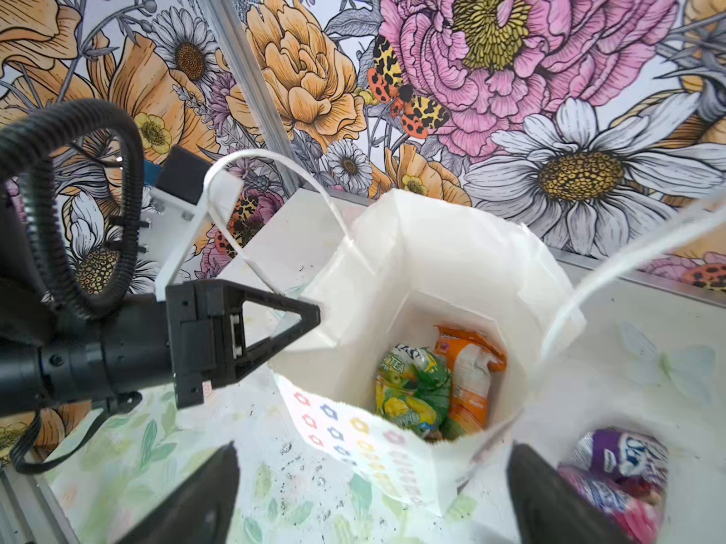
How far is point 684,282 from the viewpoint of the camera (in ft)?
1.49

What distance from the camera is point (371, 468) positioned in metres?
0.24

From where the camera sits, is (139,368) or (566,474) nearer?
(139,368)

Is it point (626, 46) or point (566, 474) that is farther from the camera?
point (626, 46)

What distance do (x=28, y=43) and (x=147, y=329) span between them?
0.51m

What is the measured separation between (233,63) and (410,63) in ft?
1.26

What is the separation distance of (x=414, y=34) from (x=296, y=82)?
278mm

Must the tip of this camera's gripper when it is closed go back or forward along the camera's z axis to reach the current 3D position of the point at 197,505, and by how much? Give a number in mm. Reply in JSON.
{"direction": "back", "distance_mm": 21}

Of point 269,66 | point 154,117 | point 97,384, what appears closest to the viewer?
point 97,384

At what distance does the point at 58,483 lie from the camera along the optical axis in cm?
48.7

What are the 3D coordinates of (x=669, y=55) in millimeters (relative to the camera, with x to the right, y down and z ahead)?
(313, -207, 312)

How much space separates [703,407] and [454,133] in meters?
0.48

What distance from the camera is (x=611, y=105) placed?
1.194ft

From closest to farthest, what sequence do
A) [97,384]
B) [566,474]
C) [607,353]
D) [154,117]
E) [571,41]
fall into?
[97,384]
[566,474]
[571,41]
[607,353]
[154,117]

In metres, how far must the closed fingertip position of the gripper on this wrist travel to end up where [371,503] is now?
0.35

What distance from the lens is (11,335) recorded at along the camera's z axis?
147 millimetres

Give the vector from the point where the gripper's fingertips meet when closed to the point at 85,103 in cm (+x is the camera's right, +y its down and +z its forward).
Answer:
(-10.5, -11.4, 2.9)

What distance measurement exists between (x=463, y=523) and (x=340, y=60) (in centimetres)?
66.1

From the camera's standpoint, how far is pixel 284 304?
22.7 cm

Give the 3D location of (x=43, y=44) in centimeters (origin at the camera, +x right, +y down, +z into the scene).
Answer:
(-42.8, -28.6, 44.2)

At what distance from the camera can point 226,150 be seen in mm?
685

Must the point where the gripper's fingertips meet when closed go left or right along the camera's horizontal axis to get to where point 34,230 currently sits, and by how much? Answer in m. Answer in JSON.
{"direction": "left", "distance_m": 0.129}

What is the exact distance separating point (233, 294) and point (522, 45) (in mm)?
427

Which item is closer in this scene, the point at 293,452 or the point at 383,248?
the point at 383,248

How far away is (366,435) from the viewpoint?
0.619ft

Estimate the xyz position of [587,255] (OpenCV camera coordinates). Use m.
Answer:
(0.391, -0.026, 0.517)

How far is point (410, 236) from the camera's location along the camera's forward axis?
323 millimetres
